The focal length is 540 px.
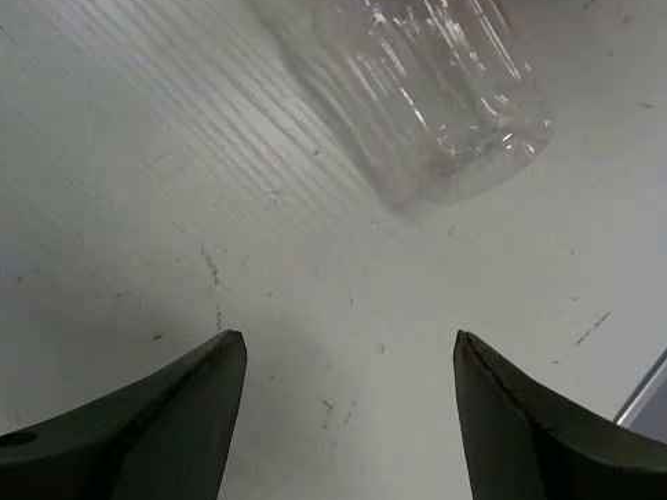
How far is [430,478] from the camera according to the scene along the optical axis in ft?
0.89

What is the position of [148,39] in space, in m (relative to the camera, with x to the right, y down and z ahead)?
(-0.070, -0.080, 0.214)

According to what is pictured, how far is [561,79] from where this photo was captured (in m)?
0.27

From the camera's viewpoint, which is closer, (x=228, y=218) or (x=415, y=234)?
(x=228, y=218)

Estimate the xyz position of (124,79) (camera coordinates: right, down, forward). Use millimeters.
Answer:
(-79, -64, 213)

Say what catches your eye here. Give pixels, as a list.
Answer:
- clear bottle (412, 70)

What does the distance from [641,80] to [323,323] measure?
8.41 inches

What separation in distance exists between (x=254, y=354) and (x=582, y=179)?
190 mm

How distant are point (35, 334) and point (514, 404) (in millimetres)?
192

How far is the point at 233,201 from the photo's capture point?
229 mm

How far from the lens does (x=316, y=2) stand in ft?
0.76

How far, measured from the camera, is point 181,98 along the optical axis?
8.65 inches

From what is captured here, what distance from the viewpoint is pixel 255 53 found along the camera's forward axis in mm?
226

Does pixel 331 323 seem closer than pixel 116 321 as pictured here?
No

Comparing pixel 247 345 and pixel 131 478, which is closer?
pixel 131 478

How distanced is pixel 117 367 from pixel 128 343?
0.035 feet

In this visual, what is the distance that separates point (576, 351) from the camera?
0.29 m

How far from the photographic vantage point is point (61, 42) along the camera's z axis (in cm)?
20.7
